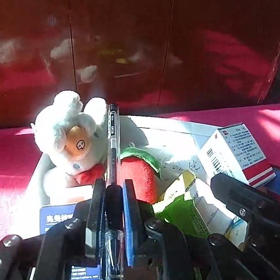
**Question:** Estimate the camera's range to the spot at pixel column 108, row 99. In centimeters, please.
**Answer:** 28.7

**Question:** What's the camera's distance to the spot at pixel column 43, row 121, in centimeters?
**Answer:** 16.1

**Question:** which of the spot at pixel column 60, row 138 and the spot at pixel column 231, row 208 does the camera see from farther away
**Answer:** spot at pixel column 60, row 138

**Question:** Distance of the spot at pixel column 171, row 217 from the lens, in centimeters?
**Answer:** 16.6

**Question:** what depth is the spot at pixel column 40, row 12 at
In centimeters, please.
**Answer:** 17.0

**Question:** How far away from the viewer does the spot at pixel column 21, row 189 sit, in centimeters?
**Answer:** 20.5

